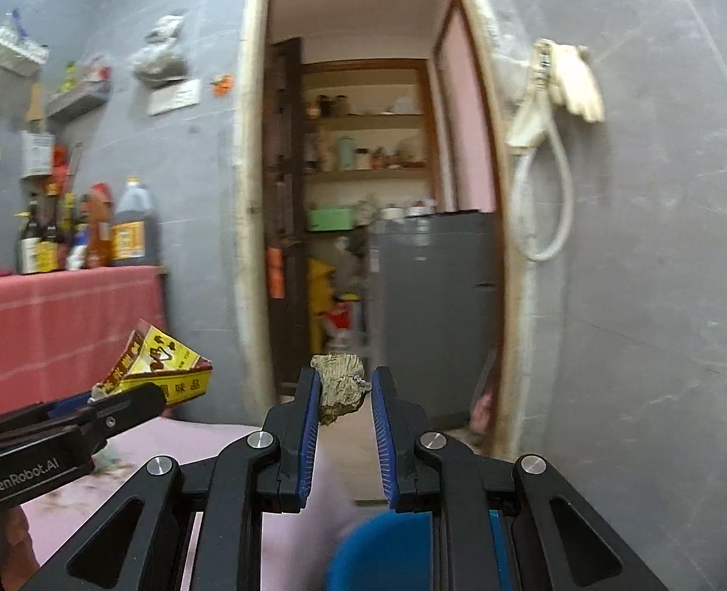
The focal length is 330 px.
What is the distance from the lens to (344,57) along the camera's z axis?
181.8 centimetres

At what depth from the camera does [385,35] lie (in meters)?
1.782

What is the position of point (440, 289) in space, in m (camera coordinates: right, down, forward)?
(0.274, -0.020, 1.168)

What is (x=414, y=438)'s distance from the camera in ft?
0.266

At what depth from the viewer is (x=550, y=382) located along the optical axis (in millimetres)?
811

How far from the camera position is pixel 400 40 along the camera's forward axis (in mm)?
1789

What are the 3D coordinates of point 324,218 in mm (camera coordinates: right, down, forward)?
(-223, -444, 1861)

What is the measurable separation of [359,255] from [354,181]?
1.960ft

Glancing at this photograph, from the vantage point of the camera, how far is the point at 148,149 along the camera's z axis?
0.735 metres

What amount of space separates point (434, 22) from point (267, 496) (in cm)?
238.8

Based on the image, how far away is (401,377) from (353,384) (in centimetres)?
112.3

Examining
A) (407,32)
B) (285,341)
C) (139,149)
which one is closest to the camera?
(139,149)

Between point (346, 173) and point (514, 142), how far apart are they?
1.477 m

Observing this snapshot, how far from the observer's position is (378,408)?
10.0cm

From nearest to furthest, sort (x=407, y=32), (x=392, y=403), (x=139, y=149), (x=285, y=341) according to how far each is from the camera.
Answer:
(x=392, y=403) → (x=139, y=149) → (x=285, y=341) → (x=407, y=32)

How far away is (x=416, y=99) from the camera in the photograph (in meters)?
1.953

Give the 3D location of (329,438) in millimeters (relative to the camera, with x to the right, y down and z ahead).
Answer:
(-134, 583, 1259)

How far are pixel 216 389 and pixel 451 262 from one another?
877mm

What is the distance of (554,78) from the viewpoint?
1.690 feet

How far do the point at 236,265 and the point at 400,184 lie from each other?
4.993 feet

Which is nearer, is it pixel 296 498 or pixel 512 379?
pixel 296 498

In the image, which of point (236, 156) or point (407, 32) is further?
point (407, 32)

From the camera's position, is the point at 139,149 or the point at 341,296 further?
the point at 341,296
